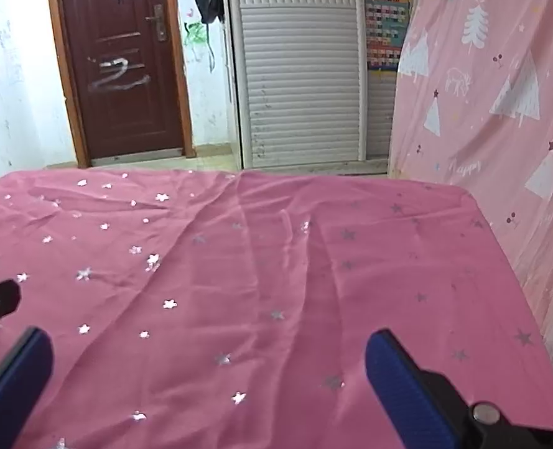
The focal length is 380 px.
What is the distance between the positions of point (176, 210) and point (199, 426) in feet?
0.71

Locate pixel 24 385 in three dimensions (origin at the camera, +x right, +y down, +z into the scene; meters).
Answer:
(-0.063, 0.042, 0.076)

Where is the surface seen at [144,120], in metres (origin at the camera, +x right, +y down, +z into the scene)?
(-0.947, -0.769, 2.621)

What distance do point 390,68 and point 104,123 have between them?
2.03 meters

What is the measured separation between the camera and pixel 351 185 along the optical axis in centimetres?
36.4

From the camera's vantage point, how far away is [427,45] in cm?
140.1

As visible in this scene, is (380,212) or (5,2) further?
(5,2)

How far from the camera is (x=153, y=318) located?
20.7cm

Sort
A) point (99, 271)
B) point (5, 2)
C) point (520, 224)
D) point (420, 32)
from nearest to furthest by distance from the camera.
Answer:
point (99, 271) → point (520, 224) → point (420, 32) → point (5, 2)

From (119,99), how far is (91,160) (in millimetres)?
528

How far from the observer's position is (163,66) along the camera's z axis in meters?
2.46

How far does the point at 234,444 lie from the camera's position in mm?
139

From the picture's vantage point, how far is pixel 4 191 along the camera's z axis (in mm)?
389

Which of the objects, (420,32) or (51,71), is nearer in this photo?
(420,32)

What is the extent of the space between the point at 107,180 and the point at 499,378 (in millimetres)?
407

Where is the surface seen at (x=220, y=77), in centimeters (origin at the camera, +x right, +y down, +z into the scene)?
(-35.9, -101.6, 249.0)

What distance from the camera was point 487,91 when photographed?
3.693 ft

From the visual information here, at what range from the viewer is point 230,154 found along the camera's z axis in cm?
276.6

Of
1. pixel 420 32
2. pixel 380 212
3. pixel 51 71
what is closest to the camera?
pixel 380 212

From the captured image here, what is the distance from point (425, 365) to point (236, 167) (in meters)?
2.31

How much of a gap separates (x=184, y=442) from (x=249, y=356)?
0.06 meters

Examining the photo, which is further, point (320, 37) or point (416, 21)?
point (320, 37)

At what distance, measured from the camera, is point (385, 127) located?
232.1 centimetres
